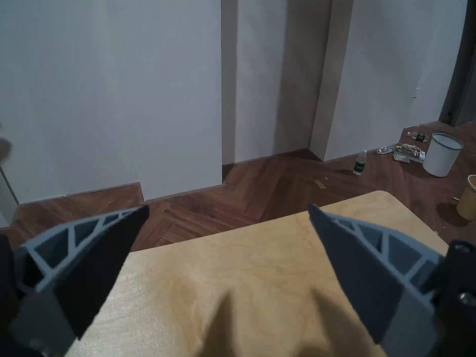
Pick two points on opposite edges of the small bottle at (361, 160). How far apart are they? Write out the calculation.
Physical size ≈ 18.2 cm
Opposite edges: (356, 175), (365, 149)
Size in pixels = √((365 − 356)² + (175 − 149)²) = 28 px
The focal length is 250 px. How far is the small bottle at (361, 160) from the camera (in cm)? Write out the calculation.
Distance from the camera = focal length × physical size ÷ size in pixels = 250 × 18.2 ÷ 28 = 162.5 cm
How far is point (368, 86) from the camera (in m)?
1.596
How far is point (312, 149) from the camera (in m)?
1.892
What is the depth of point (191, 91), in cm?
121.1
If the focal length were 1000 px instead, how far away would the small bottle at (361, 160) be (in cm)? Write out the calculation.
Distance from the camera = focal length × physical size ÷ size in pixels = 1000 × 18.2 ÷ 28 = 650.0 cm
